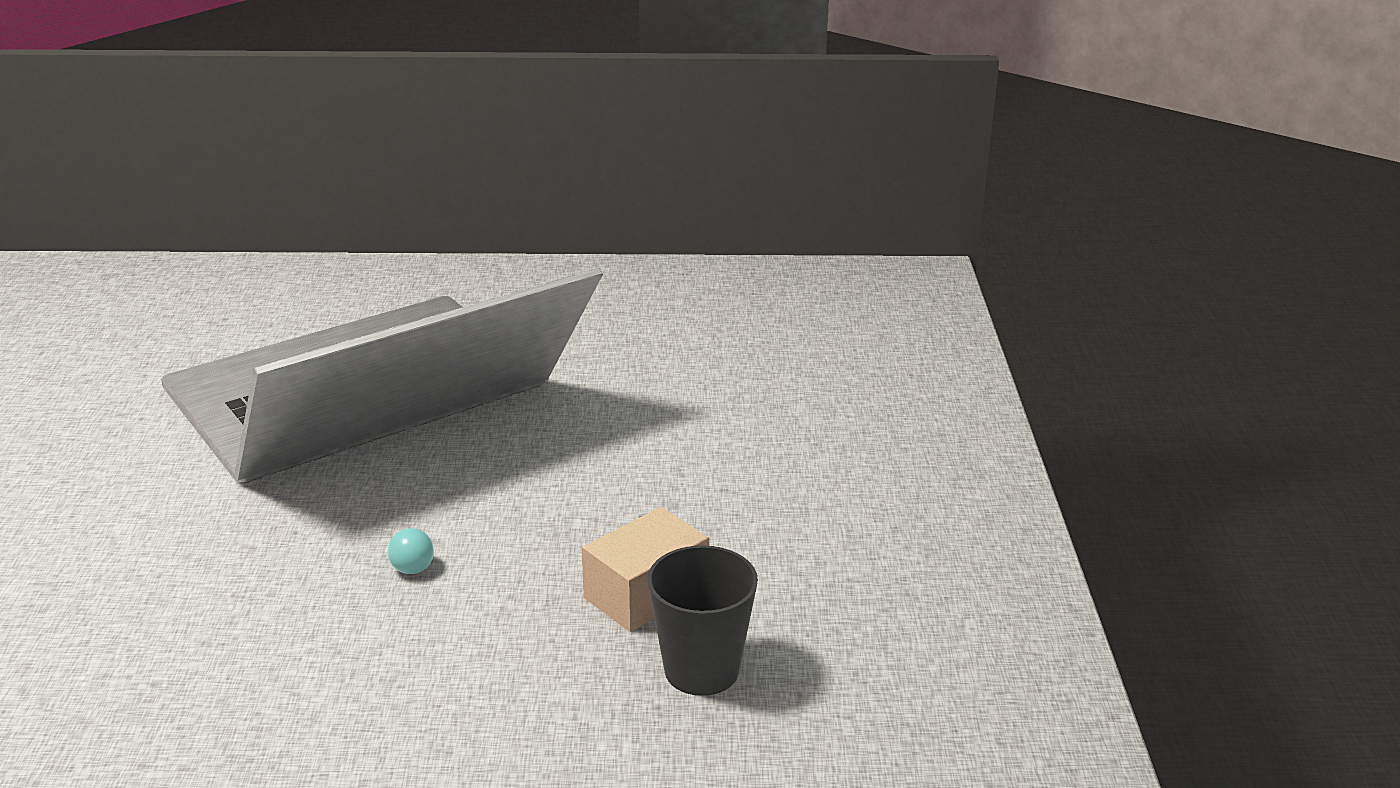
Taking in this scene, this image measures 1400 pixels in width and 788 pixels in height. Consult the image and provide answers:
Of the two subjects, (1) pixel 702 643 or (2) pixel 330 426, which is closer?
(1) pixel 702 643

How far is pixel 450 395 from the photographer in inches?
58.62

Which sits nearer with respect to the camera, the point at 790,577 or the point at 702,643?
the point at 702,643

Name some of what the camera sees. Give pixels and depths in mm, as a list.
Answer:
- laptop [376,375]: 1360 mm
- cup [702,636]: 1129 mm

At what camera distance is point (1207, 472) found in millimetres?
2571

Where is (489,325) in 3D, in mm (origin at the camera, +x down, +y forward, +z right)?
(-64, 1387, -196)

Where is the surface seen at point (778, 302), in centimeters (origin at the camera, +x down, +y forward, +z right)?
(-10.8, 175.4, 9.2)

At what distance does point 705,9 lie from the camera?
2.868m

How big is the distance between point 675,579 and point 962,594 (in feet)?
0.868

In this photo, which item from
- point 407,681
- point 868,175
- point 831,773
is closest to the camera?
point 831,773

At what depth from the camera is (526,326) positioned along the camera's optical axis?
1.431 meters

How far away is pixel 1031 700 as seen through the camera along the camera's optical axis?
3.836 feet

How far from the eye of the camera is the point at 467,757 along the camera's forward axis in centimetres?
111.2

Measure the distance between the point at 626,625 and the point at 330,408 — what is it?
35.9cm

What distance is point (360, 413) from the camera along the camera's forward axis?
141.8 centimetres

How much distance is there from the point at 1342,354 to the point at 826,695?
2.137 meters

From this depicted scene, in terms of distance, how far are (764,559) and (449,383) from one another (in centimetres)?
36.7

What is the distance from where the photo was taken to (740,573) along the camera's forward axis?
117.6cm
